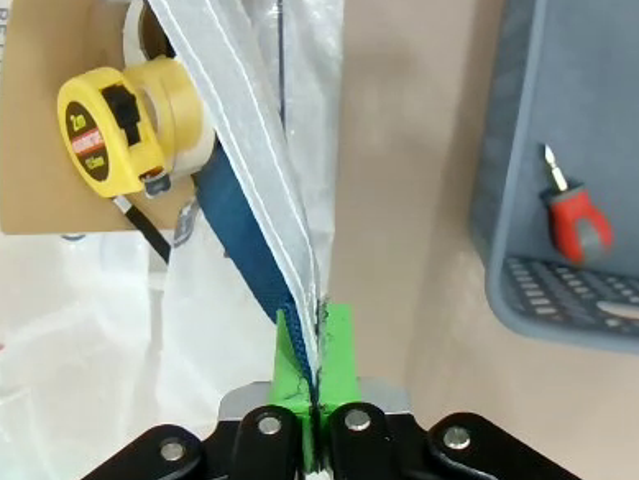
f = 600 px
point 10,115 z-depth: 241 mm
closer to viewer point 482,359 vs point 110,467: point 110,467
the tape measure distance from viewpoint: 233 mm
